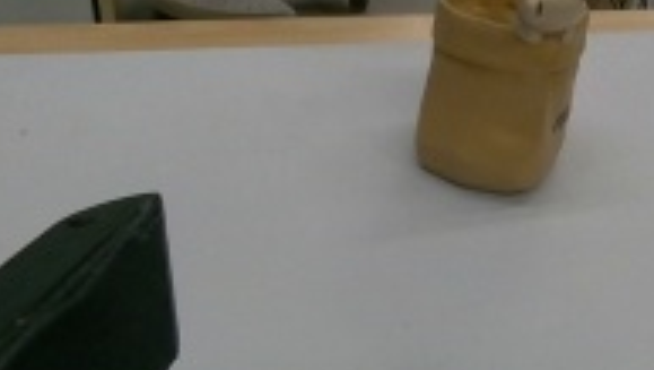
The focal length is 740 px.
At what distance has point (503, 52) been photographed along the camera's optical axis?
29.5 centimetres

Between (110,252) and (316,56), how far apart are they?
0.378 m

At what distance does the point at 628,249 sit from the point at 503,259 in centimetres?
5.7

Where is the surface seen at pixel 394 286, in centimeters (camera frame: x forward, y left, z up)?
(27.9, -2.6, -3.8)

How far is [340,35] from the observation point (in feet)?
1.720

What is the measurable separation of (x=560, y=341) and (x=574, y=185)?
0.107m

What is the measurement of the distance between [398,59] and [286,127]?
11.0 cm

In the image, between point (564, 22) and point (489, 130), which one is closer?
point (564, 22)

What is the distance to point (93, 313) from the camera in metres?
0.076

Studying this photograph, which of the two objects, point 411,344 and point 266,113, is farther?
point 266,113

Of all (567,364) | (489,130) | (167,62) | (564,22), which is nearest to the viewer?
(567,364)

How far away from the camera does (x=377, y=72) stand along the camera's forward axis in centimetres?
43.5

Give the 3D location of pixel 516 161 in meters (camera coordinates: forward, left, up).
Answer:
(0.317, -0.084, 0.011)

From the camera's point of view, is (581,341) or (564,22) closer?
(581,341)

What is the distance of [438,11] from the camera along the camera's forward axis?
0.313m

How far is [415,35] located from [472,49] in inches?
9.30

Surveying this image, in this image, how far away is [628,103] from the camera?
41.6cm

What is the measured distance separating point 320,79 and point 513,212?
151 millimetres

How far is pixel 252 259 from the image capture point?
0.291 meters

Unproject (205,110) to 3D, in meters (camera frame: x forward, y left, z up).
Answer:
(0.387, 0.061, 0.038)

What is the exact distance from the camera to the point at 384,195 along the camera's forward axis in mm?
330

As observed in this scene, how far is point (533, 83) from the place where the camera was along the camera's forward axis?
30.1 cm

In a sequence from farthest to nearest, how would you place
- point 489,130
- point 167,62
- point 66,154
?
point 167,62 > point 66,154 > point 489,130
